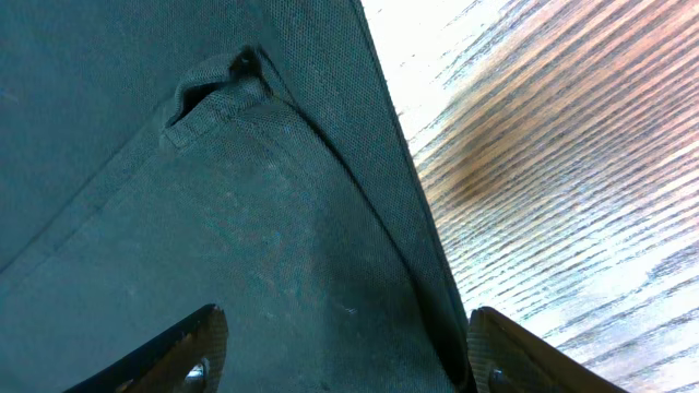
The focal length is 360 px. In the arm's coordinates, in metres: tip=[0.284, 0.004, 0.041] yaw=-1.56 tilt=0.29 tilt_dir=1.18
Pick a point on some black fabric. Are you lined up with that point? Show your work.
Black fabric: at (226, 195)
Going straight down, the gripper lands at: (381, 244)
Error right in the picture: about -0.070 m
Error up in the picture: about 0.014 m
Picture right, in the arm's axes = (cos(yaw), sin(yaw)) = (cos(-1.56), sin(-1.56)) = (0.011, -1.000)
Picture up, in the arm's axes = (-sin(yaw), cos(yaw)) = (1.000, 0.011)
Move = error right * picture right + error up * picture up = -0.070 * (0.011, -1.000) + 0.014 * (1.000, 0.011) = (0.013, 0.070) m
Goal = tip + move = (0.284, 0.004) + (0.013, 0.070) = (0.297, 0.074) m
Length of the move = sqrt(0.013^2 + 0.070^2) = 0.071 m
Lined up (within 0.02 m)? 0.071 >= 0.02, so no
